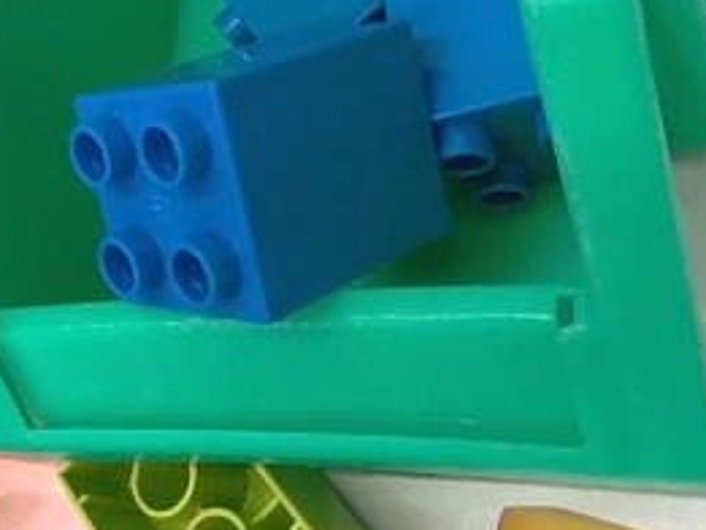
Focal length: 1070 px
Please verify whether the lens is less than 9.5 inches from the green bin seen at (628, 177). Yes or no?
Yes.
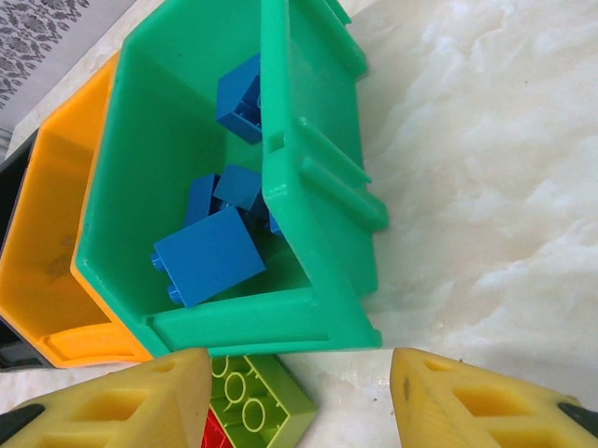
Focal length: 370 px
Please verify whether the lens is less than 3 inches from the point at (322, 77). Yes or no?
No.
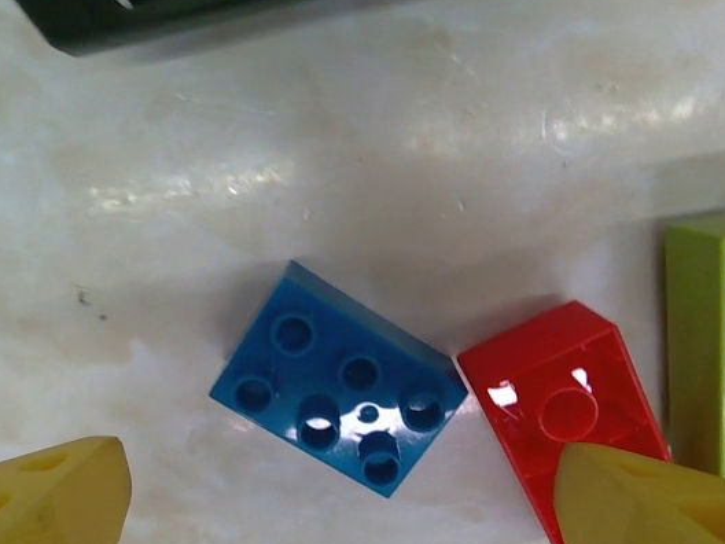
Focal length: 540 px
Please verify whether the lens is less than 9 inches from the point at (179, 364). Yes or no?
Yes.
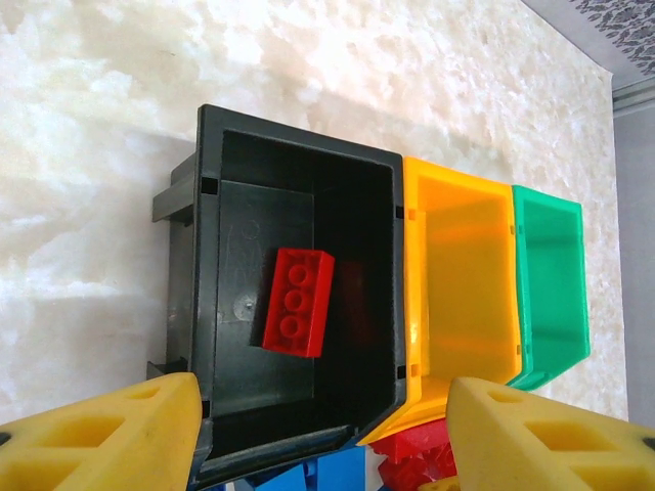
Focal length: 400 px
Please verify whether the lens is less than 40 inches from the point at (452, 59). Yes or no?
Yes.
